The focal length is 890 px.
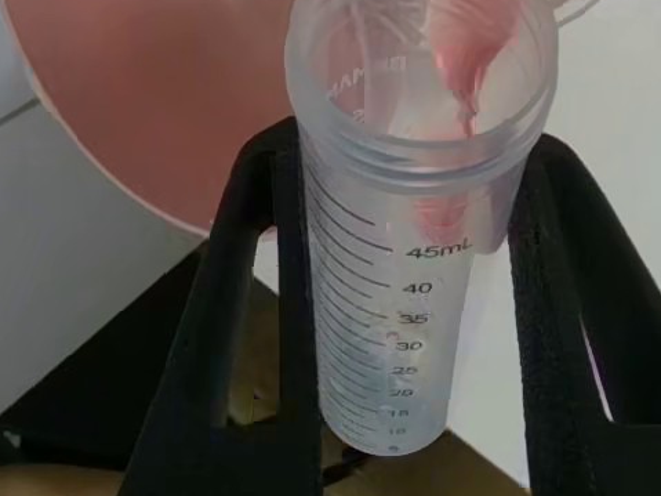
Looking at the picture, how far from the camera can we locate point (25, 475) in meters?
1.01

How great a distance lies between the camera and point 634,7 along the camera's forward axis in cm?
25.8

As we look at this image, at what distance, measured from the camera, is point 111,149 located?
32.6 cm

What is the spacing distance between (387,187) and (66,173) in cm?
50.5

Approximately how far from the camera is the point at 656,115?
275mm

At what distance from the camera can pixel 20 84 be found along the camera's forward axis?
47.0 centimetres

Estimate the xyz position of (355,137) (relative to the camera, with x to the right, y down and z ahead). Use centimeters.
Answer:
(0.3, -1.3, 10.1)

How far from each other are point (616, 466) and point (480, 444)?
13.87 inches

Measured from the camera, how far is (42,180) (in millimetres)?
557

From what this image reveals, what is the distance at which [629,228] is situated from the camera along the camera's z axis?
0.30 metres

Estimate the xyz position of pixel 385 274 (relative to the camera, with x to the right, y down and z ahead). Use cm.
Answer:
(0.8, 0.3, 12.1)

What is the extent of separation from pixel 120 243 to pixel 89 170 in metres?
0.14

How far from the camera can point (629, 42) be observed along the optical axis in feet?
0.87

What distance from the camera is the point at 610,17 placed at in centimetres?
26.4

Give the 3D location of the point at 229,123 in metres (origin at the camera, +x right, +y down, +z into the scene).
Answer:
(-0.038, -0.047, 0.334)
